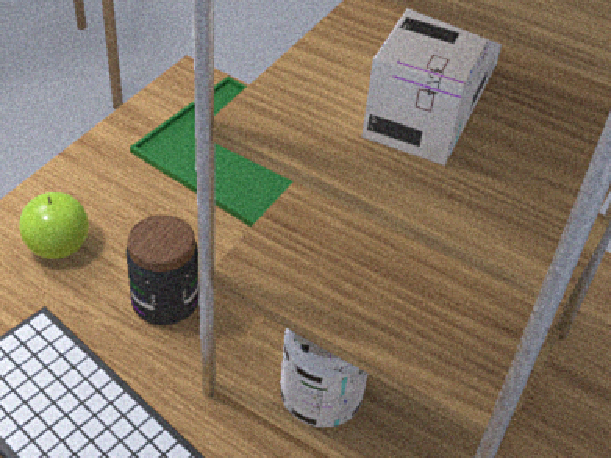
Depth check: is the spot at pixel (242, 166) in front of the spot at pixel (275, 346) from the camera's point of view?
No.

The jar near (163, 269): less than 170cm from camera?
Yes.

How much distance separates the camera from the spot at pixel (167, 122)?
Approx. 116.6cm.

Estimate how far the jar near (163, 269) lies from the box near (425, 86) in the physical scene.
Approx. 38.7cm.

How far into the scene is the box near (425, 86), counting from the camera?
Approx. 60.6cm.

If I'm looking through this camera, how far away is the spot at pixel (513, 314)?
Approx. 77.5cm.

